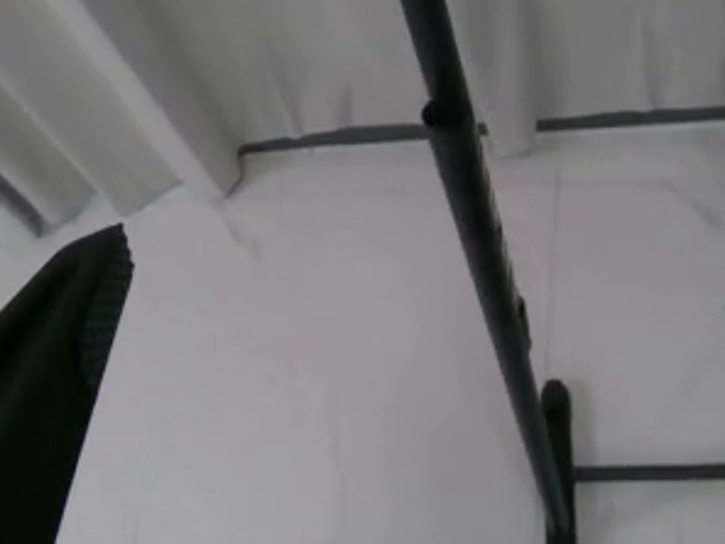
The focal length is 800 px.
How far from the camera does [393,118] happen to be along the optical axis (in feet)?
4.712

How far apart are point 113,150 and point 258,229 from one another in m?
0.299

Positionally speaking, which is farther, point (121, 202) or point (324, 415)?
point (121, 202)

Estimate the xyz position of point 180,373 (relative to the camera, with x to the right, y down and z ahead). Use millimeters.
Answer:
(-298, 168, 1304)

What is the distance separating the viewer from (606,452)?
1036 mm

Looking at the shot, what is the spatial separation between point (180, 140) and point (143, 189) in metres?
0.181

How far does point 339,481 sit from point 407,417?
0.435 ft

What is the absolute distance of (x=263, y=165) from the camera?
1.529 m

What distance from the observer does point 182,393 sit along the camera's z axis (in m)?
1.280

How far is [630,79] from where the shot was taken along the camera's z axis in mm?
1281

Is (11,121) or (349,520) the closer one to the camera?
(349,520)

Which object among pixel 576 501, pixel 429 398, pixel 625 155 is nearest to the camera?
pixel 576 501

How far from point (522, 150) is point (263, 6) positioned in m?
0.491

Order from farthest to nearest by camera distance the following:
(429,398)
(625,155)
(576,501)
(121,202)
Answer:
(121,202)
(625,155)
(429,398)
(576,501)

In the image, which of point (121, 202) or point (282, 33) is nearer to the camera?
point (282, 33)

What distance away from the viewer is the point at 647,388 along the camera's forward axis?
107.1 cm

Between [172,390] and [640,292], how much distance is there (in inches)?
29.21

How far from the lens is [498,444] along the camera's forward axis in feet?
3.564

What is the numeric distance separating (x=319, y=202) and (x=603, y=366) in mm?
588

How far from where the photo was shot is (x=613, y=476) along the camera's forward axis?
3.317 ft

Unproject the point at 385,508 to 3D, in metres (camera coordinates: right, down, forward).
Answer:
(0.032, 0.322, 1.078)

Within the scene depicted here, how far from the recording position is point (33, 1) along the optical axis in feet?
3.939

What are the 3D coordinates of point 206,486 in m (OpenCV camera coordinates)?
(-0.229, 0.317, 1.173)
